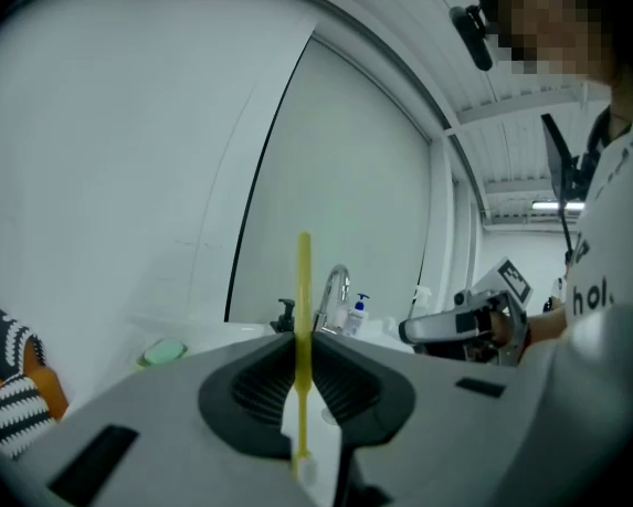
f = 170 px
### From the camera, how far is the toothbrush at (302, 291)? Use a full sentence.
The distance from the camera to the toothbrush at (302, 291) is 0.121m.

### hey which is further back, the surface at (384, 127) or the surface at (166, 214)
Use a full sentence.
Of the surface at (384, 127) and the surface at (166, 214), the one with the larger depth is the surface at (384, 127).

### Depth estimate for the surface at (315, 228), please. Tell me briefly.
The surface at (315, 228) sits 0.734m from the camera.

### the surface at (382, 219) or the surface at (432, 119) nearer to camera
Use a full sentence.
In this photo, of the surface at (382, 219) and the surface at (432, 119), the one closer to the camera is the surface at (382, 219).

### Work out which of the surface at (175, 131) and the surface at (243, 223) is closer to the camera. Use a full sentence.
Of the surface at (175, 131) and the surface at (243, 223), the lower depth value goes to the surface at (175, 131).

